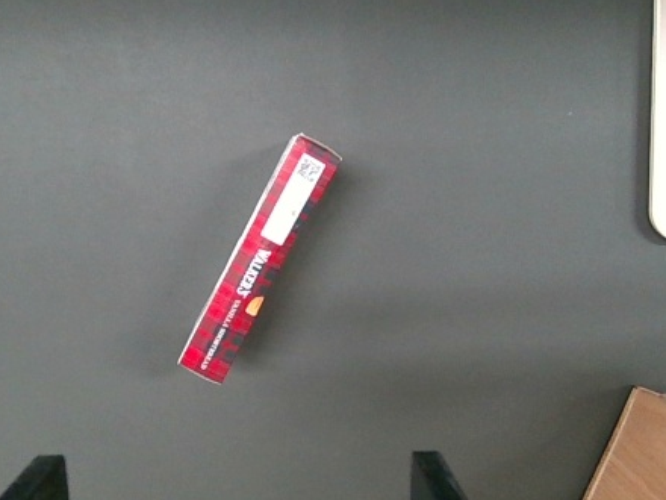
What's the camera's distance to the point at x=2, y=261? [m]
0.535 m
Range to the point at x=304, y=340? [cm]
57.7 cm
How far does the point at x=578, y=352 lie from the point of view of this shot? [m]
0.611 m
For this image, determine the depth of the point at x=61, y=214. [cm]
53.6 cm
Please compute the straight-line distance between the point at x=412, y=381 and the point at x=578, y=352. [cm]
17.0 cm
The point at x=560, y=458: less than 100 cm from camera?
yes
